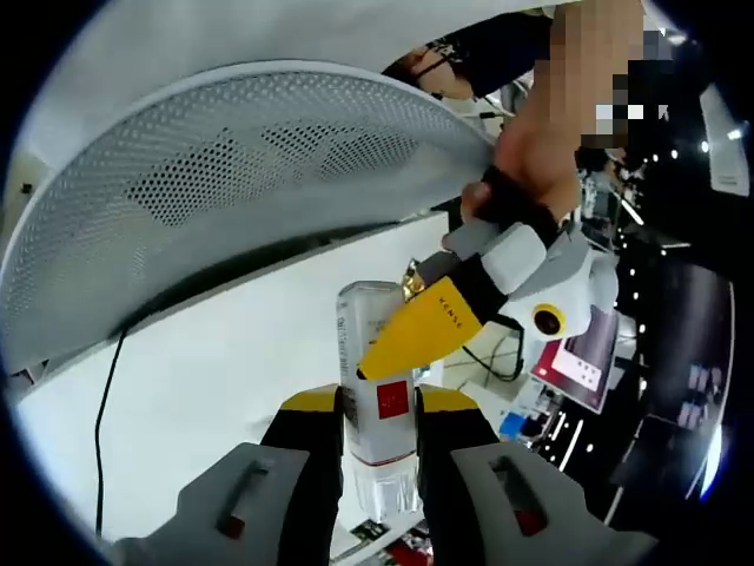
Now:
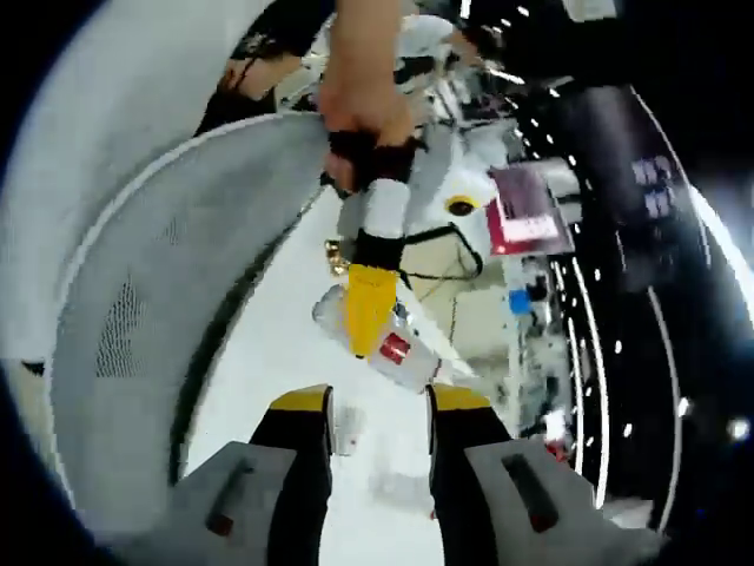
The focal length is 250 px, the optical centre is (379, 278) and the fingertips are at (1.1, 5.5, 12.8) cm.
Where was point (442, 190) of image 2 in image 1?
[549, 291]
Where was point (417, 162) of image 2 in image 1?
[560, 245]
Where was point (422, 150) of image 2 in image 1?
[567, 237]
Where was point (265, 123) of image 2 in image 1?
[444, 112]
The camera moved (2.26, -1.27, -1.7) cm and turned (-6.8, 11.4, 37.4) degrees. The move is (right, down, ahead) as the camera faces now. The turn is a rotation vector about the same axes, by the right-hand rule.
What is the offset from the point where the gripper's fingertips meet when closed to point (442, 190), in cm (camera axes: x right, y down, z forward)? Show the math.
In image 1: (549, 291)
Lens distortion: too large to triangulate
Estimated depth ≈ 17.1 cm
Right of the camera ≈ 4.6 cm
Down from the camera ≈ -6.4 cm
Offset = (right, down, depth) - fingertips = (4.6, -6.4, 17.1) - (1.1, 5.5, 12.8) = (3.5, -11.9, 4.3) cm
Would the fingertips close on that exact spot? no
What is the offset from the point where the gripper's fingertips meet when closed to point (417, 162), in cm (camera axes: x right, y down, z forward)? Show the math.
In image 1: (560, 245)
Lens distortion: too large to triangulate
Estimated depth ≈ 14.6 cm
Right of the camera ≈ 2.5 cm
Down from the camera ≈ -7.4 cm
Offset = (right, down, depth) - fingertips = (2.5, -7.4, 14.6) - (1.1, 5.5, 12.8) = (1.4, -12.9, 1.8) cm
Would the fingertips close on that exact spot? no
